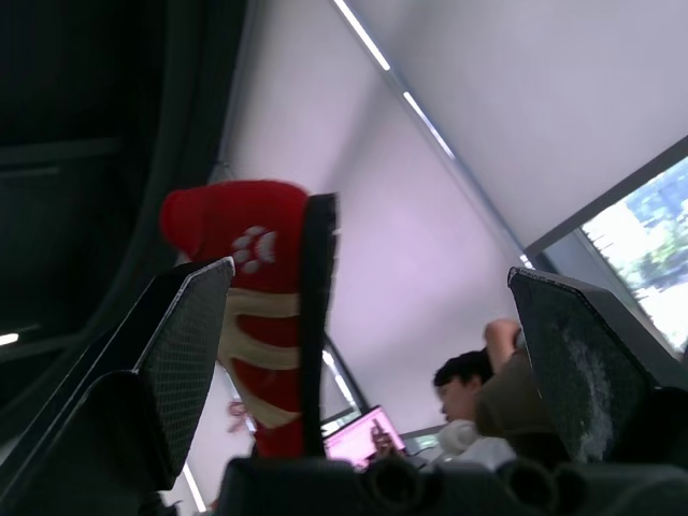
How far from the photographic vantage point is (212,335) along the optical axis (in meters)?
0.092

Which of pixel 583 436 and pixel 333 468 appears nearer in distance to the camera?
pixel 333 468

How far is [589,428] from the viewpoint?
7.2 cm

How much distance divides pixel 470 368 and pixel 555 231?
430 millimetres

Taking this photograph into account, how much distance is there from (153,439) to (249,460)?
0.096 ft

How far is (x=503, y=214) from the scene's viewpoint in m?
1.181

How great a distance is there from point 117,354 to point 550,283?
81 millimetres

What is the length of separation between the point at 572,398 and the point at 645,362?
0.062ft

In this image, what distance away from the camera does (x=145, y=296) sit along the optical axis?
0.254ft

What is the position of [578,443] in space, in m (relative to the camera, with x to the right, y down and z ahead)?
(0.043, 0.034, 0.074)

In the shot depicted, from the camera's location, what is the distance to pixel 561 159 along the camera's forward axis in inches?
39.22

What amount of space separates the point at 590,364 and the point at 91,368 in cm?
8.1

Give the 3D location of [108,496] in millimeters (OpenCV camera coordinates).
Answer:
(-35, 36, 63)

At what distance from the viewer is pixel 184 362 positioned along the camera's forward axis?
76 millimetres

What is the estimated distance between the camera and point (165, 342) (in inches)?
2.71

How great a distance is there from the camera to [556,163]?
3.318ft

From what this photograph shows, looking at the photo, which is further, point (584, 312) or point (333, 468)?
point (584, 312)

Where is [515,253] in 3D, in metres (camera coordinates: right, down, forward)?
(0.509, -0.007, 1.215)

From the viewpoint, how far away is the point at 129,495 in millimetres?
66

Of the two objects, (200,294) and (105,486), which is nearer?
(105,486)
